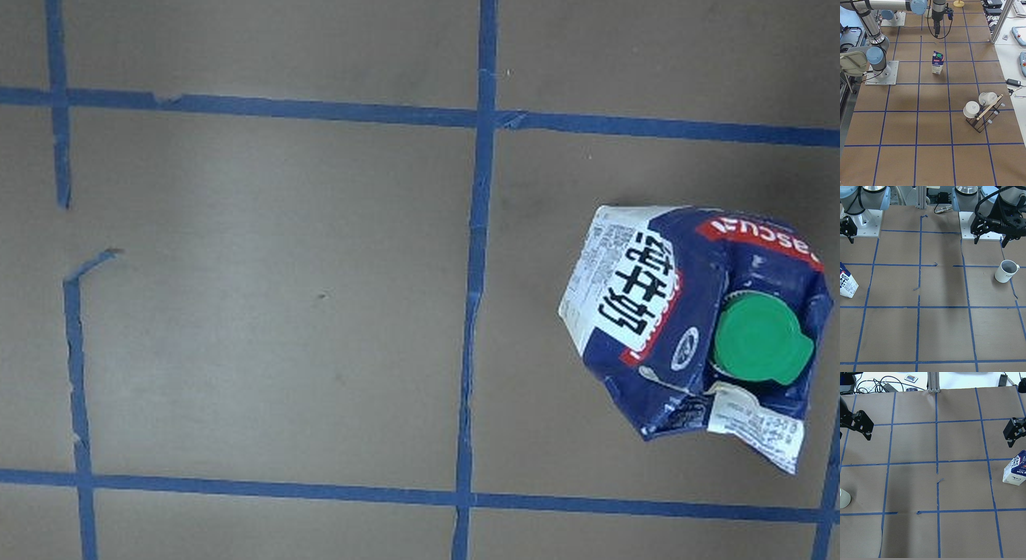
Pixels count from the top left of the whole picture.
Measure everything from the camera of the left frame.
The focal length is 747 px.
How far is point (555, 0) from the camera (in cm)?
41.3
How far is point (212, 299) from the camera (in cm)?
45.1
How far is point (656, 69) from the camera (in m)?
0.421
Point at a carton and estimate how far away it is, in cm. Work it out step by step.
Pixel: (680, 318)
Endpoints: (667, 433), (718, 209)
Apparent span = √((718 − 667)² + (433 − 209)²) = 230 px
Physical span ≈ 9.0 cm
Depth = focal length × physical span / apparent span = 747 × 9.0 / 230 = 29.2 cm
